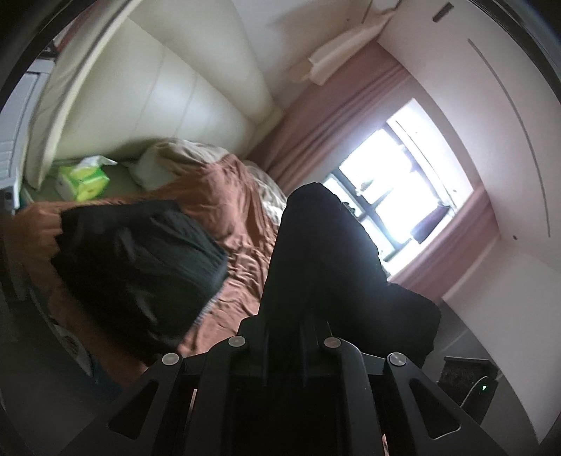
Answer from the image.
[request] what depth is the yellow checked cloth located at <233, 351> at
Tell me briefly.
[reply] I can't see the yellow checked cloth here.
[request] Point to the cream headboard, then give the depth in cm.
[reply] <157, 98>, 43.5cm
